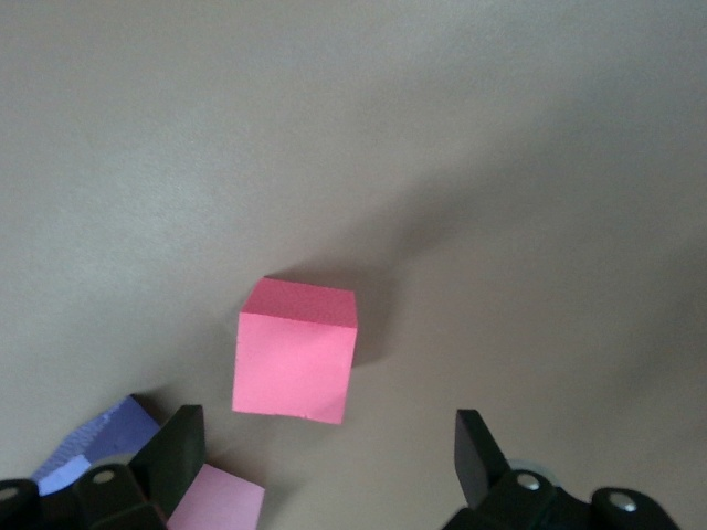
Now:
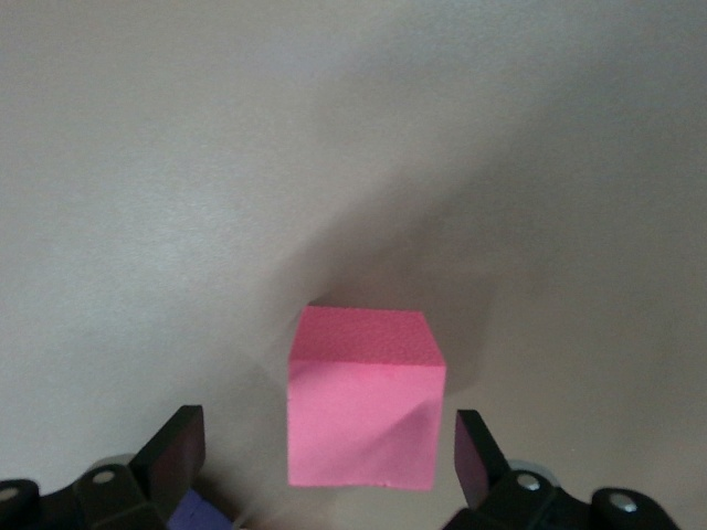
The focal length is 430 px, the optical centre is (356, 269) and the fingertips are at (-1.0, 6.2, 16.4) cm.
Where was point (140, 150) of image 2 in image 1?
[140, 139]
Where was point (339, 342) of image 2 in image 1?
[282, 304]
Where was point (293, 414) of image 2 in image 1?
[240, 354]
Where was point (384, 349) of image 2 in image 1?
[315, 312]
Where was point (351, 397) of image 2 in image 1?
[285, 345]
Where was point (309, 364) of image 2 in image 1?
[255, 317]
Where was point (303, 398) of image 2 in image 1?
[248, 342]
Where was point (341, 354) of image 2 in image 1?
[281, 313]
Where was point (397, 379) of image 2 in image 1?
[320, 334]
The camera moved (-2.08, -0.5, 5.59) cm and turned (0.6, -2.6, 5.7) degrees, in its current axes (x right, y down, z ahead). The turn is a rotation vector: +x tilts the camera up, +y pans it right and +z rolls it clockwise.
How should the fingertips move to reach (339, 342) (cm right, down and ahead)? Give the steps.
In image 1: (282, 304)
Lens distortion: small
Corrected for the turn = (282, 304) rotated by (-0.6, 2.6, -5.7) degrees = (306, 314)
Shift in x = 306 - 339 = -33 px
Pixels from centre = 306 - 356 = -50 px
Depth = (focal length · move right - pixels from centre · move ahead) / shift = (430 · (-2.08) - (-50) · 5.59) / (-33) = (-894.4 - (-279.5)) / (-33) = -614.9 / (-33) = 18.6 cm
Right of the camera = (x - centre x) · depth / focal length = (339 - 356) · 18.6 / 430 = -0.7 cm
Down from the camera = (y - centre y) · depth / focal length = (342 - 269) · 18.6 / 430 = 3.2 cm
Offset = (right, down, depth) - fingertips = (-0.7, 3.2, 18.6) - (-1.0, 6.2, 16.4) = (0.3, -3.0, 2.2) cm
Between the fingers? no
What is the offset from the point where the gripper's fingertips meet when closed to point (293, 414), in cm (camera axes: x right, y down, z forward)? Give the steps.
In image 1: (240, 354)
Lens distortion: small
Corrected for the turn = (240, 354) rotated by (-0.6, 2.6, -5.7) degrees = (270, 368)
Shift in y = 368 - 414 = -46 px
Pixels from centre = 368 - 269 = 99 px
Depth = (focal length · move down - pixels from centre · move ahead) / shift = (430 · (-0.5) - 99 · 5.59) / (-46) = (-215 - 553.41) / (-46) = -768.41 / (-46) = 16.7 cm
Right of the camera = (x - centre x) · depth / focal length = (293 - 356) · 16.7 / 430 = -2.4 cm
Down from the camera = (y - centre y) · depth / focal length = (414 - 269) · 16.7 / 430 = 5.6 cm
Offset = (right, down, depth) - fingertips = (-2.4, 5.6, 16.7) - (-1.0, 6.2, 16.4) = (-1.4, -0.6, 0.3) cm
Between the fingers? yes
